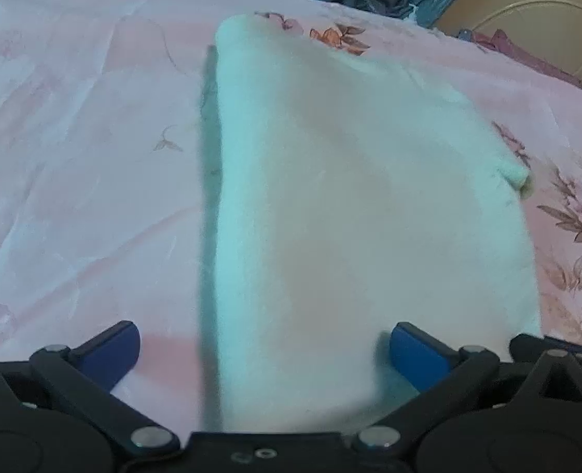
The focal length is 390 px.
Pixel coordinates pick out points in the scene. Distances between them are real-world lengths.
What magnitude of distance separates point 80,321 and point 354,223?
0.12m

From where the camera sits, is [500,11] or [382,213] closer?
[382,213]

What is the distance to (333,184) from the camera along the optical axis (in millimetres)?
168

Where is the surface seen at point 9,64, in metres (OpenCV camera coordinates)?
(-0.214, -0.133, 0.215)

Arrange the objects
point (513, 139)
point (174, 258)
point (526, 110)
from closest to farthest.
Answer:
point (174, 258) < point (513, 139) < point (526, 110)

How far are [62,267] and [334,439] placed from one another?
13.8 cm

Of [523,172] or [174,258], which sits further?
[523,172]

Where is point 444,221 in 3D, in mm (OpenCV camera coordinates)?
(76, -7, 181)

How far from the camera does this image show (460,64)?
1.316 feet

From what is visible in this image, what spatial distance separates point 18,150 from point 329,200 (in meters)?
0.18

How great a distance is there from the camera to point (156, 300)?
15.1 centimetres

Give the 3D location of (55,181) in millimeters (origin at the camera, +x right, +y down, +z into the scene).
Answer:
(-122, -29, 173)

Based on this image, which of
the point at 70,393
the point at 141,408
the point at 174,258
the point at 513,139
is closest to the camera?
the point at 70,393

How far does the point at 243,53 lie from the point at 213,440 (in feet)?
0.69

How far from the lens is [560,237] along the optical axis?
253mm

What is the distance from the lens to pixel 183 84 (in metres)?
0.25

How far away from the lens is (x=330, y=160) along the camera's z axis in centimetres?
17.4

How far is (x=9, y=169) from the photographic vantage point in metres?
0.17

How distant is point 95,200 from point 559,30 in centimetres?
212.2

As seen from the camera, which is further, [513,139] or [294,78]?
[513,139]

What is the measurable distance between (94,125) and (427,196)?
0.19 meters

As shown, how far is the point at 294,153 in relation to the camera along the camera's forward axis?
16.7 cm

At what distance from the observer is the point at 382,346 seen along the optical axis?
0.14m
